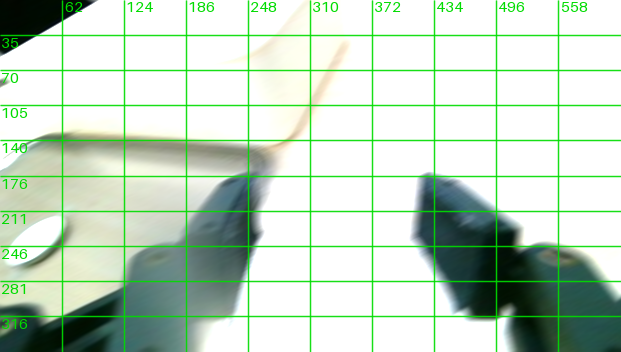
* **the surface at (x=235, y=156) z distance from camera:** 9.3 inches
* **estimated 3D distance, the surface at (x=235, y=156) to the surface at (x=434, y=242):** 6.9 inches
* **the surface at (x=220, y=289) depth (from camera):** 2.8 inches
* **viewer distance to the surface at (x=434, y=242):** 3.6 inches
